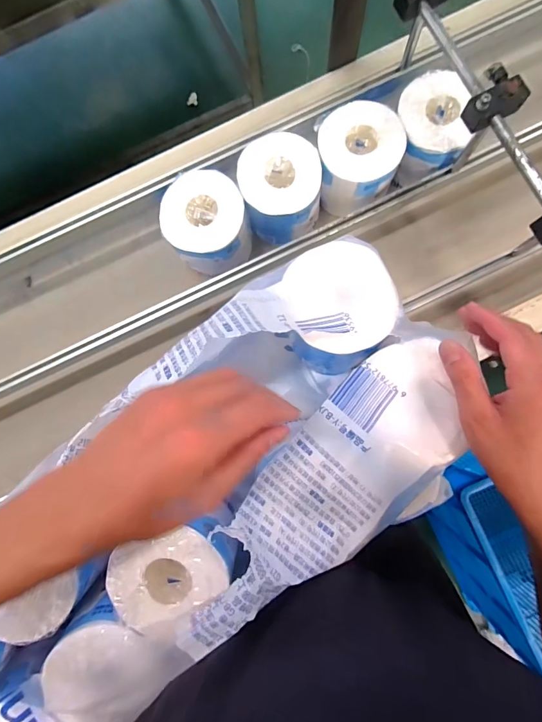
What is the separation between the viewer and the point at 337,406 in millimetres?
337

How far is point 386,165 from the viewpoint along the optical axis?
1.626 ft

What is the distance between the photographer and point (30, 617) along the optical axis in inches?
14.18

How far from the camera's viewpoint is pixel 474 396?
0.31 meters

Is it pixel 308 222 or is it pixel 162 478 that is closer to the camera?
pixel 162 478

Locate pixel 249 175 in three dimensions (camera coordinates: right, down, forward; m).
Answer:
(-0.029, -0.246, 0.501)

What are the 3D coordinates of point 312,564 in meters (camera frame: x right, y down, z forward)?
(0.036, 0.174, 0.335)

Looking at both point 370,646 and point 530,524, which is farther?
point 530,524

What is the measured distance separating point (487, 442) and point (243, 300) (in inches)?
9.08

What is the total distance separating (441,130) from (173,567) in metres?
0.59

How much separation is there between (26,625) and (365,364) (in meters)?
0.39

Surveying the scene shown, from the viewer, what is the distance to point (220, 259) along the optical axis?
527 millimetres

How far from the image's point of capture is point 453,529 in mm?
1270

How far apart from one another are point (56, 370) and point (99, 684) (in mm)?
381

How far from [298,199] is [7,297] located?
19.75 inches

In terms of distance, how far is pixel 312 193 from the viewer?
499 mm

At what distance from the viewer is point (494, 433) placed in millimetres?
295

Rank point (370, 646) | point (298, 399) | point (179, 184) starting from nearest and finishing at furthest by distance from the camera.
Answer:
point (370, 646), point (298, 399), point (179, 184)

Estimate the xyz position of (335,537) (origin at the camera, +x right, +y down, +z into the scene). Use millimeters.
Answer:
(57, 157, 348)

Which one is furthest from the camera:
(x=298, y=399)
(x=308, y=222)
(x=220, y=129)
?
(x=220, y=129)

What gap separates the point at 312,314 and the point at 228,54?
5.816 feet

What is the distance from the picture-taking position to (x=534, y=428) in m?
0.28

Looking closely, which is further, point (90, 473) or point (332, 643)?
point (332, 643)
